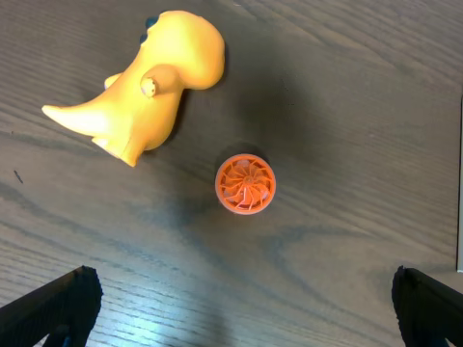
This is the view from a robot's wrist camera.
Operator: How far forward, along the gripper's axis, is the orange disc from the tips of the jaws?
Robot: 16.3 cm.
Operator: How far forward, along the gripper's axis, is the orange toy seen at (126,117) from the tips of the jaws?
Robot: 14.9 cm.
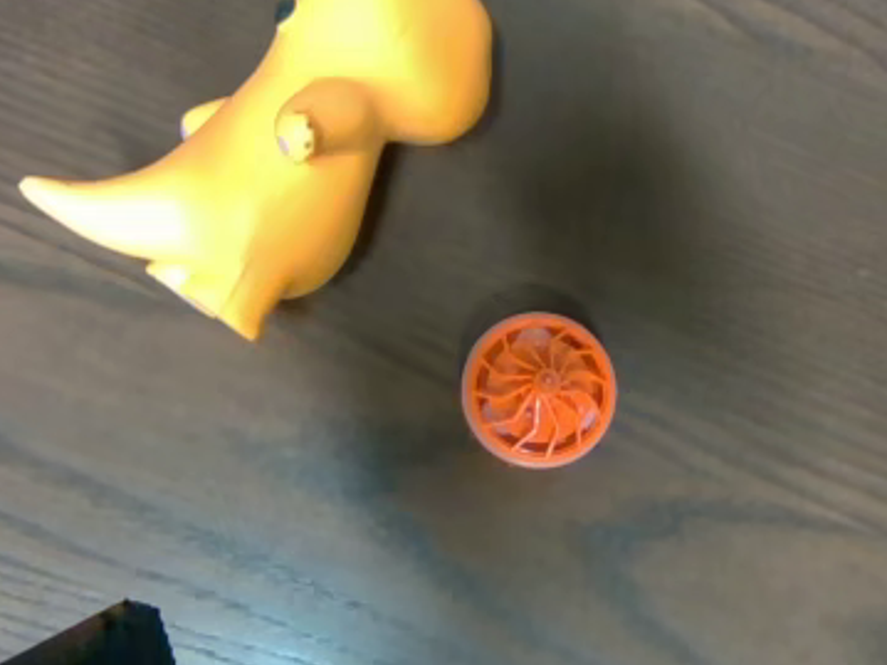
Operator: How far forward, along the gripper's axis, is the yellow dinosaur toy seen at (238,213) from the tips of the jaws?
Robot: 14.9 cm.
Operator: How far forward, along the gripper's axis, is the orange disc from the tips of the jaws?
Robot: 15.9 cm.
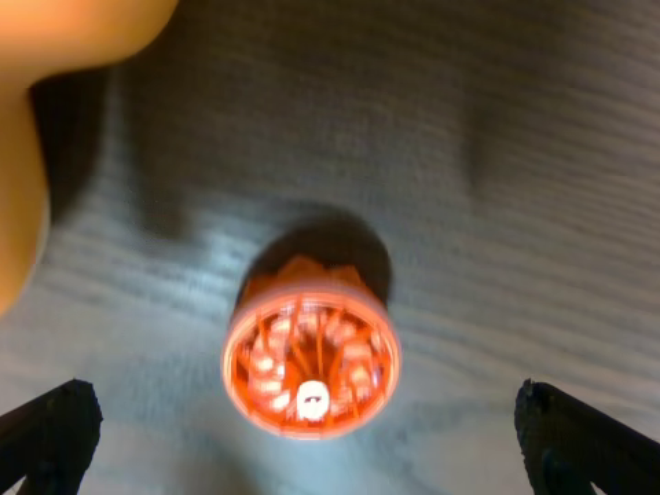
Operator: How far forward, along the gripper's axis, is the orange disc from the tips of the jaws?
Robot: 2.6 cm.
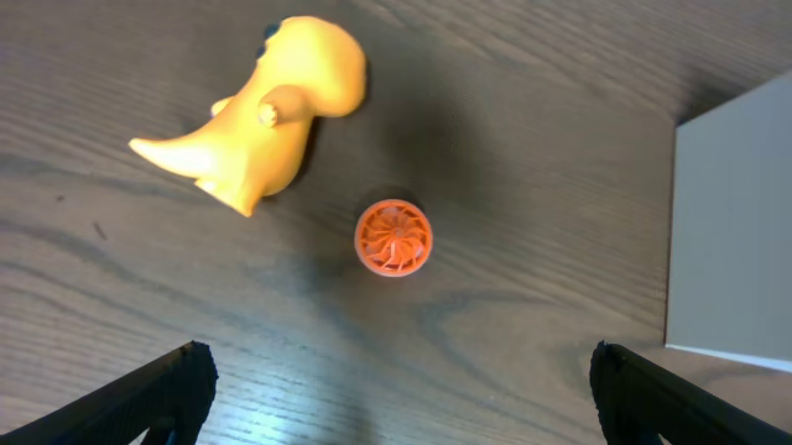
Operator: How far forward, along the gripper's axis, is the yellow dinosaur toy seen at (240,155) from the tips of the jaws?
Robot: 14.7 cm.
